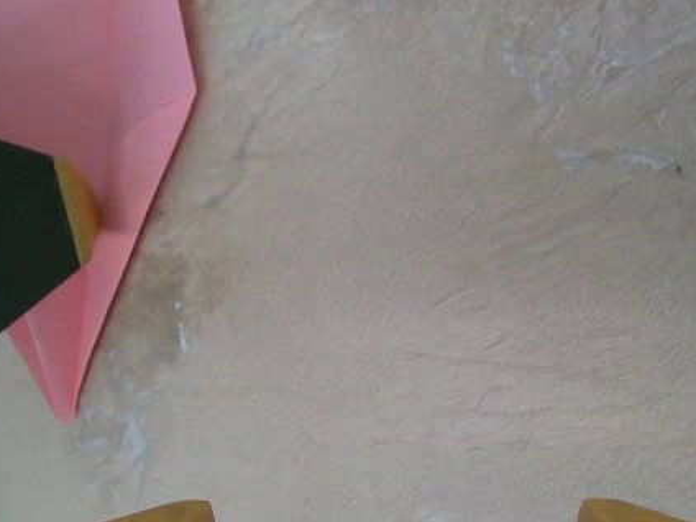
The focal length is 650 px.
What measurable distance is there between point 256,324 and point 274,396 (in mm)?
23

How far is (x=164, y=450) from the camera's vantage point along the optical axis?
0.221 meters

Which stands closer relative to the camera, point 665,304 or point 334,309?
point 665,304

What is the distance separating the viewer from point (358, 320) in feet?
0.591

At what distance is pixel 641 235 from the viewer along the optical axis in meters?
0.139

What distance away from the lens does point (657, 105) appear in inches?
5.49

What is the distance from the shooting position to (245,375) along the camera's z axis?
20.2 centimetres

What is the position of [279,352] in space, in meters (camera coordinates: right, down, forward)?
(-0.020, 0.028, 0.195)

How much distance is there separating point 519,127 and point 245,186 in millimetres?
90

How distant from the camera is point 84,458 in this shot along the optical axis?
0.805 feet

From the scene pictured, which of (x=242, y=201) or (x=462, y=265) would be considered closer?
(x=462, y=265)

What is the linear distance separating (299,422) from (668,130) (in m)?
0.125

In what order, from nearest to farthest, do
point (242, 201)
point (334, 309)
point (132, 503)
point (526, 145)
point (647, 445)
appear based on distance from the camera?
point (647, 445) → point (526, 145) → point (334, 309) → point (242, 201) → point (132, 503)

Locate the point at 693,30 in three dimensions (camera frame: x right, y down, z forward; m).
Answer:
(0.074, -0.050, 0.136)

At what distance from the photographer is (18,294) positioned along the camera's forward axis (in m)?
0.194

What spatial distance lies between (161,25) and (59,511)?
0.610 ft

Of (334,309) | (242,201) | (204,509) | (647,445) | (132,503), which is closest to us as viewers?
(204,509)

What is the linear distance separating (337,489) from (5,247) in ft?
0.386

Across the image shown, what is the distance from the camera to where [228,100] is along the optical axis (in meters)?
0.214

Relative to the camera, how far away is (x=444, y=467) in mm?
162

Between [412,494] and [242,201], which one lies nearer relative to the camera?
[412,494]

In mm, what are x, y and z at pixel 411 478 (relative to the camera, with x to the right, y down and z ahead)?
(17, 57, 167)
